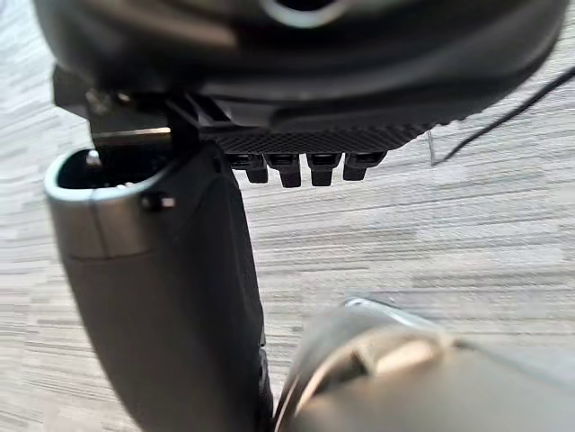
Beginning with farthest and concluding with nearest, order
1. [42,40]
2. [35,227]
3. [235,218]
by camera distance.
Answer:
[42,40] > [35,227] > [235,218]

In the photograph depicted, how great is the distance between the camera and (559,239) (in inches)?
19.24

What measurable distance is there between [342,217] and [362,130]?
56.1 cm

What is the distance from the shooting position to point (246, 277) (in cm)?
7.6

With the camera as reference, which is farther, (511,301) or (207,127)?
(511,301)

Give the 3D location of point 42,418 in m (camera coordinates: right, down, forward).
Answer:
(-0.742, 0.586, 0.772)

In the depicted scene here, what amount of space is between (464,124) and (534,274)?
32.2 cm

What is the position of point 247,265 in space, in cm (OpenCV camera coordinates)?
(-1.4, 1.3, 8.0)

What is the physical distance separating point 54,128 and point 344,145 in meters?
1.393

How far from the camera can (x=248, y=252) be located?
8.4 centimetres

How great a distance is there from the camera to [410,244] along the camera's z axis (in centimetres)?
56.1

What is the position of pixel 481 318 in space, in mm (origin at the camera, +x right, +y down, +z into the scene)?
(342, 179, 498)

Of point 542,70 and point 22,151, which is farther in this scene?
point 22,151

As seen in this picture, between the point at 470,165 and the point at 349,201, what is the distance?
253 millimetres

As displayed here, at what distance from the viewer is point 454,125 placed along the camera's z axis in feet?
1.920

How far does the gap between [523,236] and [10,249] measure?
5.012 ft

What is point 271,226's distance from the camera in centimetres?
67.1

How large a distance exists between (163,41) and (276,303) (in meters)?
0.621

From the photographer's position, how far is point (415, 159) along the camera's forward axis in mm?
595

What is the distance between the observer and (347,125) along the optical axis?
6.1 centimetres

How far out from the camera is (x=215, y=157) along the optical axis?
0.063 m

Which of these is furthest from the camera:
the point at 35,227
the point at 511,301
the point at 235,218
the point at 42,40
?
the point at 42,40
